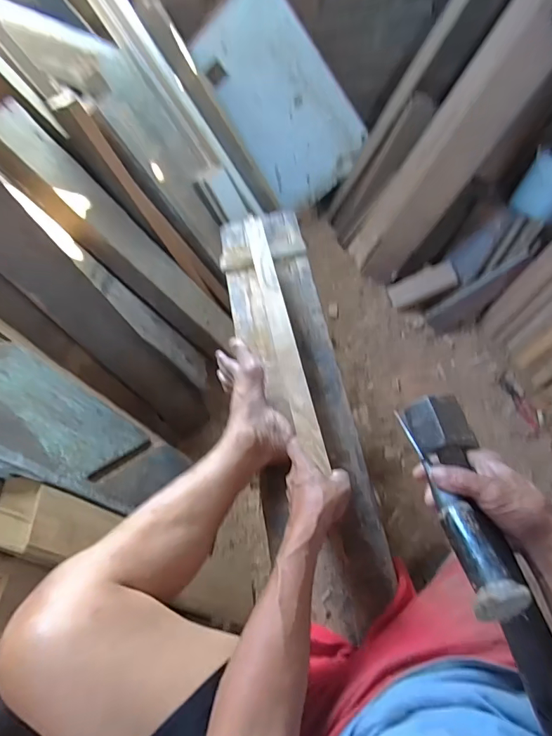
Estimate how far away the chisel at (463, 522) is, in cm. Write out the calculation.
Edges: (424, 397), (512, 618)
Actual size ≈ 24.5 cm
Size in the image = √((512 − 424)² + (618 − 397)²) = 238 px
Focal length ≈ 430 px
Depth = focal length × actual size ÷ size in the image = 430 × 24.5 ÷ 238 = 44.3 cm
